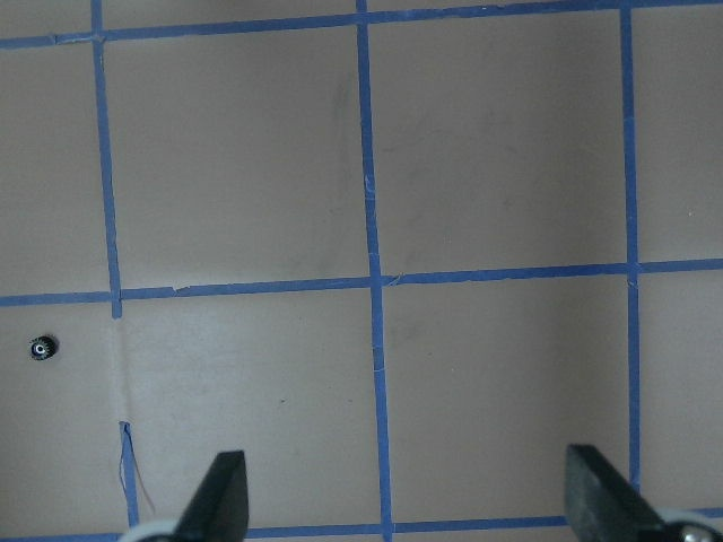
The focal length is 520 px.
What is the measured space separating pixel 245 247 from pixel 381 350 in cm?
16.1

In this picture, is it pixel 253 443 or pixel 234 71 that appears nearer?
pixel 234 71

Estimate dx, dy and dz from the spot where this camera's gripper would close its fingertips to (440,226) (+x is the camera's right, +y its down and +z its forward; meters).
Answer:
(0.060, -0.101, 0.328)

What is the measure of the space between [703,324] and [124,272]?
1.797 feet

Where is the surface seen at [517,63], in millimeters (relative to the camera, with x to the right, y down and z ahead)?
(140, -189, 473)

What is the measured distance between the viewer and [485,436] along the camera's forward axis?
50.5 cm

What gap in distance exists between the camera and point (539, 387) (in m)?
0.500

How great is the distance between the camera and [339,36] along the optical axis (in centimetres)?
47.4

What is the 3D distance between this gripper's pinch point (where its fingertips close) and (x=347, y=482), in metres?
0.382

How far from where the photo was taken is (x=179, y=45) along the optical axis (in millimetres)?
477

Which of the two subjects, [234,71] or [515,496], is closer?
[234,71]

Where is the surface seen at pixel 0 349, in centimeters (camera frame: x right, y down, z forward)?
(-35.2, 7.4, 50.7)

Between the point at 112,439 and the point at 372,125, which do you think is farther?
the point at 112,439

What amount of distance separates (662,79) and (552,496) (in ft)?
1.322

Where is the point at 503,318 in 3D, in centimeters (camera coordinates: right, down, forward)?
(13.2, 4.3, 49.5)

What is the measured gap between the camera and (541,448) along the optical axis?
0.505 meters

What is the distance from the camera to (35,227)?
495 millimetres

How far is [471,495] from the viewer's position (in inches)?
20.11

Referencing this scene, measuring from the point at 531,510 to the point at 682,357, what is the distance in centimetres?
20.6

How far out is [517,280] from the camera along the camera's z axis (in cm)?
49.1

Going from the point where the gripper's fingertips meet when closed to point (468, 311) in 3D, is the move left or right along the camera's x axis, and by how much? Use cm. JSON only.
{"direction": "right", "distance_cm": 8.7}

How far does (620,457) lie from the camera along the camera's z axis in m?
0.504

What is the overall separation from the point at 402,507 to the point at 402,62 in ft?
1.385

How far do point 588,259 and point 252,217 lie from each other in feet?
1.033

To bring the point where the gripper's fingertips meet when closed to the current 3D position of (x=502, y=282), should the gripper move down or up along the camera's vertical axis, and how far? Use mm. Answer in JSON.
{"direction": "up", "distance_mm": 48}
